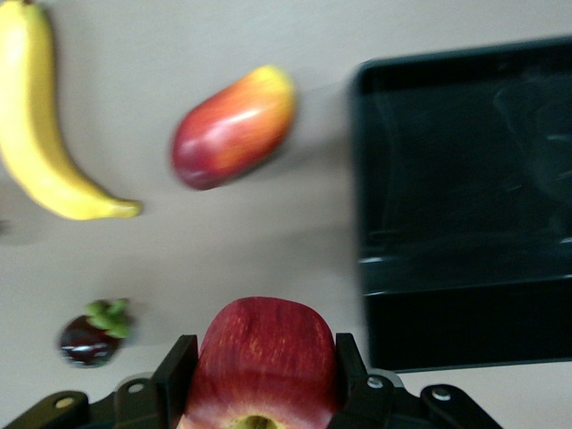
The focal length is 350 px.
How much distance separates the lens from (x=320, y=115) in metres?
0.306

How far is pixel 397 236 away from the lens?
0.349m

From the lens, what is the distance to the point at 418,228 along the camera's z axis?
345mm

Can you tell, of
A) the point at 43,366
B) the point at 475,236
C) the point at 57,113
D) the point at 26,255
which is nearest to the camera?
the point at 57,113

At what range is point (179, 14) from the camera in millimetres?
280

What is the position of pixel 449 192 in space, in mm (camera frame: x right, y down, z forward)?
(153, -25, 330)

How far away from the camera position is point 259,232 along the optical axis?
1.152 feet

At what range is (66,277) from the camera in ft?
1.245

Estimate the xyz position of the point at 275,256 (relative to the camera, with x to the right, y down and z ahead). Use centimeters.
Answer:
(-1.4, 4.0, 36.2)

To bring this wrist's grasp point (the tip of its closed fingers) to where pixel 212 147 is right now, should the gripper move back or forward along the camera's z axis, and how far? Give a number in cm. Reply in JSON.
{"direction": "forward", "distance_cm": 9.9}

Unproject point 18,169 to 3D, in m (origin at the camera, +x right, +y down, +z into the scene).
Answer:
(-0.232, -0.042, 0.294)

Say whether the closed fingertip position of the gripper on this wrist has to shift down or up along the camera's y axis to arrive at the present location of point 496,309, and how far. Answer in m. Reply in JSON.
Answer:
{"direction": "down", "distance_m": 0.027}

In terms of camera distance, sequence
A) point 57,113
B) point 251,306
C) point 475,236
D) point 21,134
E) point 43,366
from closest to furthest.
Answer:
1. point 251,306
2. point 21,134
3. point 57,113
4. point 475,236
5. point 43,366

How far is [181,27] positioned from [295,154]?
0.462ft

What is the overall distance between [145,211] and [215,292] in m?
0.114

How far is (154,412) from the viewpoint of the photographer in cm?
9.5

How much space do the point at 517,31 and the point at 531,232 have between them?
0.613ft

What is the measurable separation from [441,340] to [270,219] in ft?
0.636

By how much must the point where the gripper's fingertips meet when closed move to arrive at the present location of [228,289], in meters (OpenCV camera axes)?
(-0.056, 0.015, 0.214)

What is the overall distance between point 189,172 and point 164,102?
7.8 centimetres

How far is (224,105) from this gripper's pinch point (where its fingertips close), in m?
0.178

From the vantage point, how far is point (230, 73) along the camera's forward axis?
0.969 feet

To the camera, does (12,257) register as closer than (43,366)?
Yes

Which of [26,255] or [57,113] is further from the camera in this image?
[26,255]

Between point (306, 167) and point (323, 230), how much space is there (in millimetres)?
67

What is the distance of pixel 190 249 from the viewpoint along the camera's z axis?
36.1cm

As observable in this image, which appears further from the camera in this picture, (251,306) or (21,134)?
(21,134)
